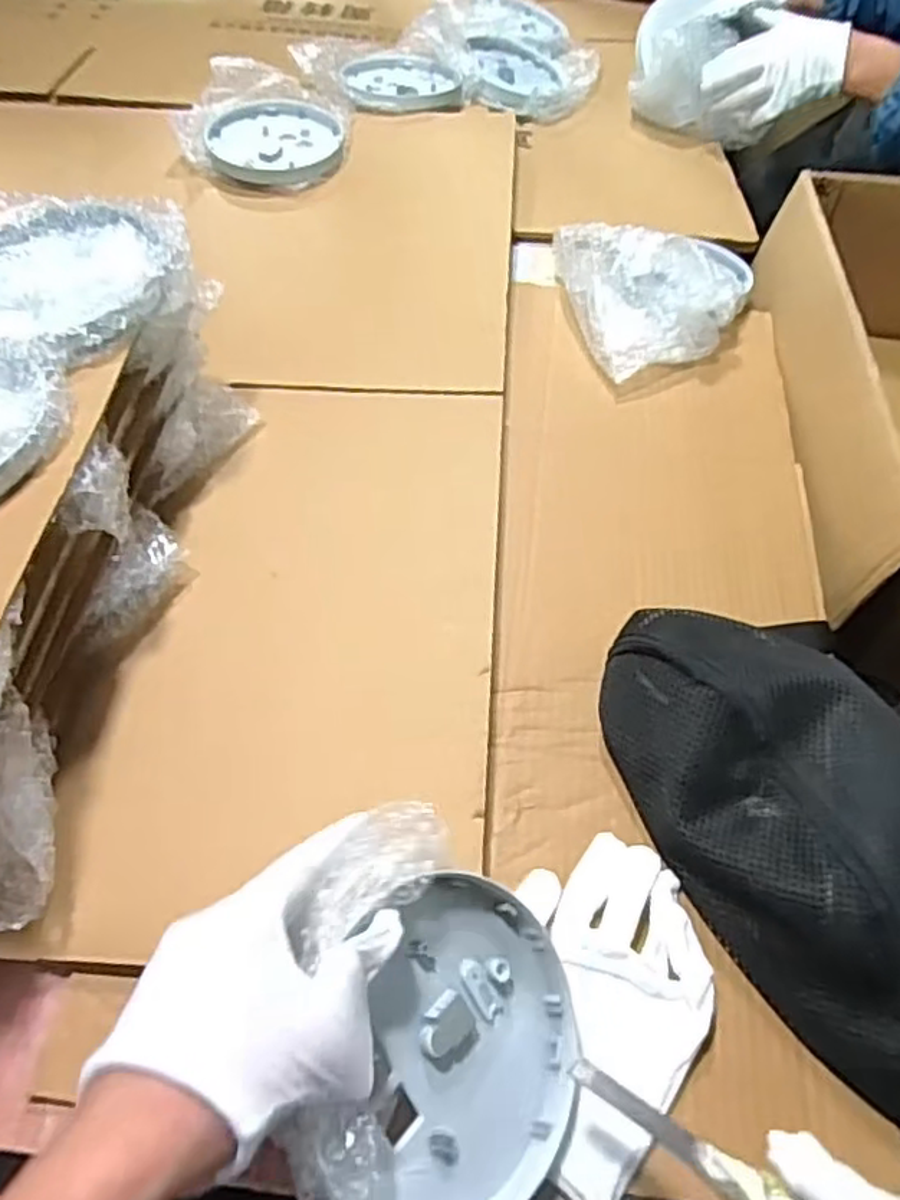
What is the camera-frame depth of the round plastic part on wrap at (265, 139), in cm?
82.4
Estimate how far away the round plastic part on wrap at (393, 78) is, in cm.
92.5
